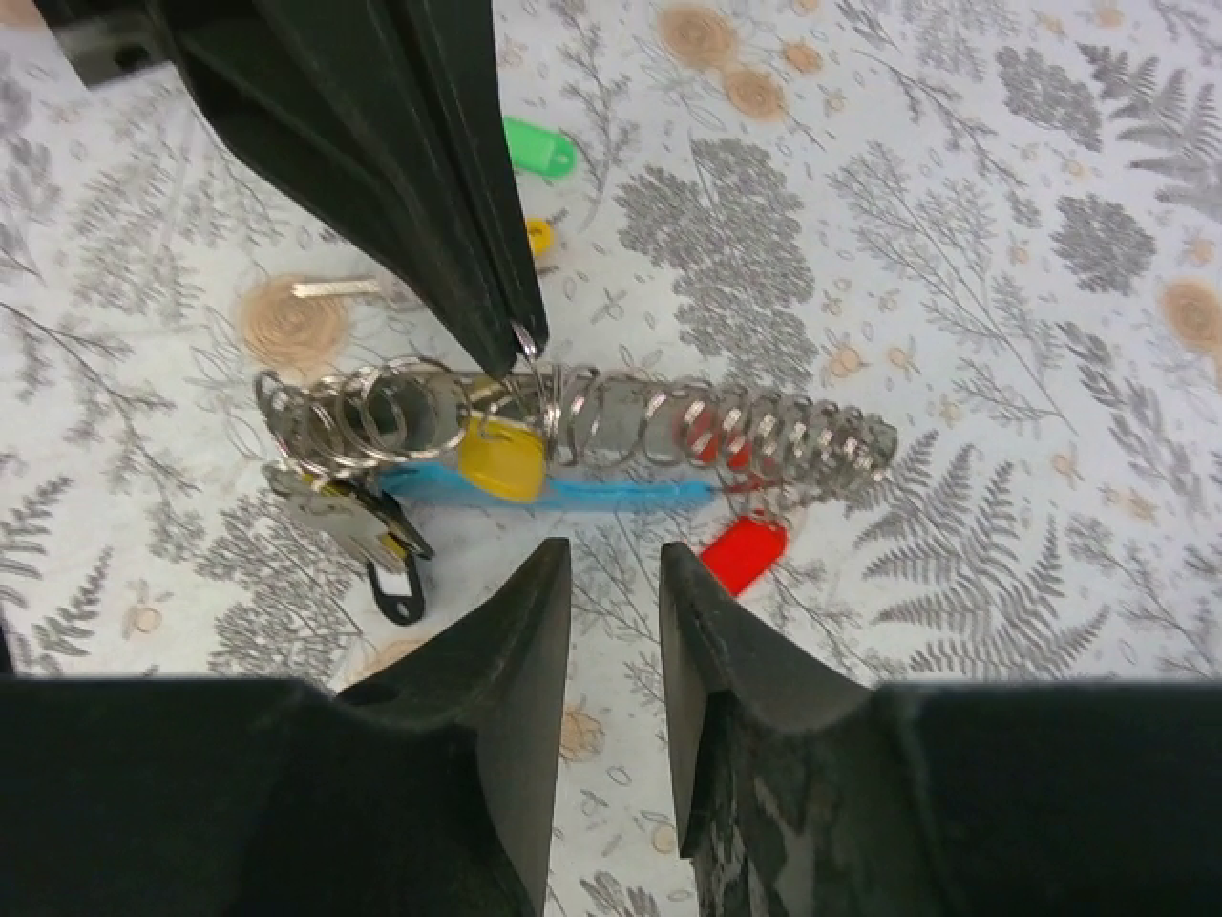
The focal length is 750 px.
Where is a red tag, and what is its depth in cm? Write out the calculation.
Position in the image: (747, 554)
Endpoints: (726, 528), (767, 570)
Size in the image = √((767 − 726)² + (570 − 528)²) = 59 px
Physical size ≈ 2.2 cm
Depth = focal length × physical size / size in the image = 750 × 2.2 / 59 = 28.0 cm
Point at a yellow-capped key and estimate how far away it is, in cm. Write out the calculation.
Position in the image: (501, 459)
Endpoints: (461, 444), (545, 472)
Size in the image = √((545 − 461)² + (472 − 444)²) = 89 px
Physical size ≈ 1.9 cm
Depth = focal length × physical size / size in the image = 750 × 1.9 / 89 = 16.0 cm
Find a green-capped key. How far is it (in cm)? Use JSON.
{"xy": [537, 148], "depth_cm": 31.8}
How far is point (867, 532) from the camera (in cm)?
30.2
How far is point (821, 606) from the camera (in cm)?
28.9
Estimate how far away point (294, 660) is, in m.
0.25
